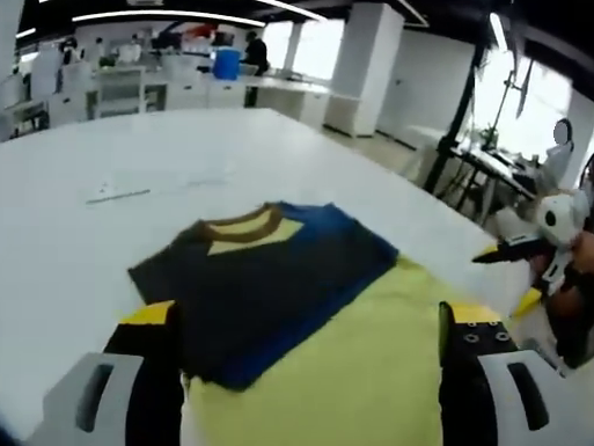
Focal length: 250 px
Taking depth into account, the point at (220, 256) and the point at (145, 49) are 6.1m apart.
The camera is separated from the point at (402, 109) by 4.1m.
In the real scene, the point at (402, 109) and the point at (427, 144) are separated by 2.9m, point to point.
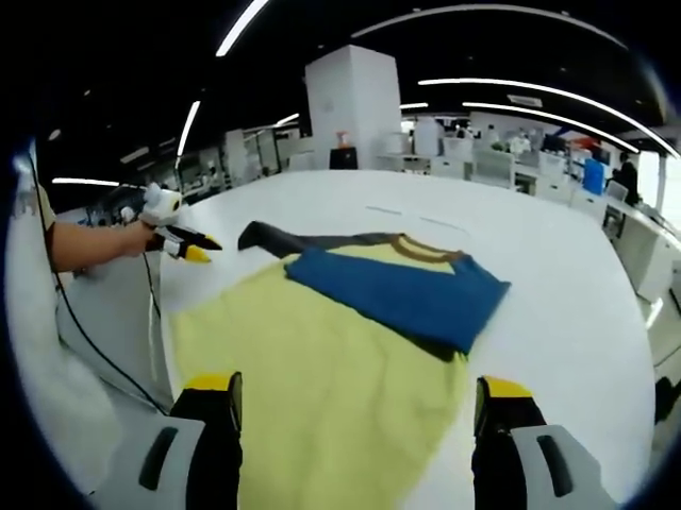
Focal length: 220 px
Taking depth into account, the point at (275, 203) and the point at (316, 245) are 0.5m apart.
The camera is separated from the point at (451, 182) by 0.8m.
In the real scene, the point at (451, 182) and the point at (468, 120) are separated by 5.4m, point to point.
